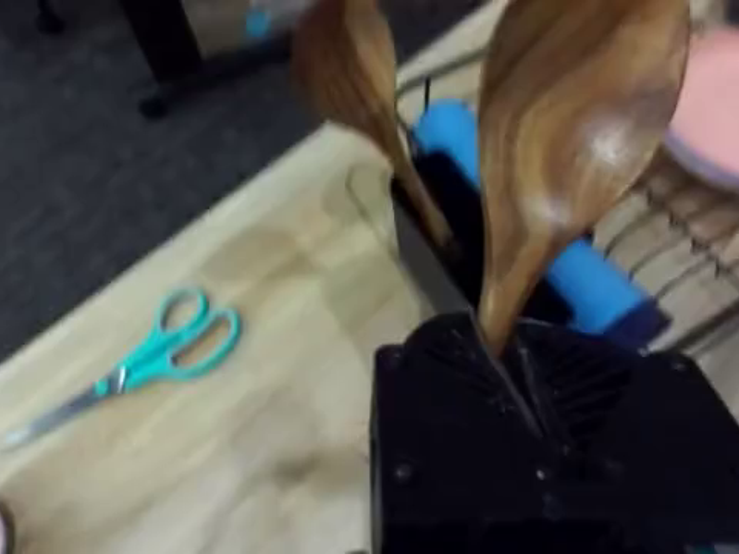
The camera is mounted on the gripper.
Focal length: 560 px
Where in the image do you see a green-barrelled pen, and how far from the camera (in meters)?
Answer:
Not visible.
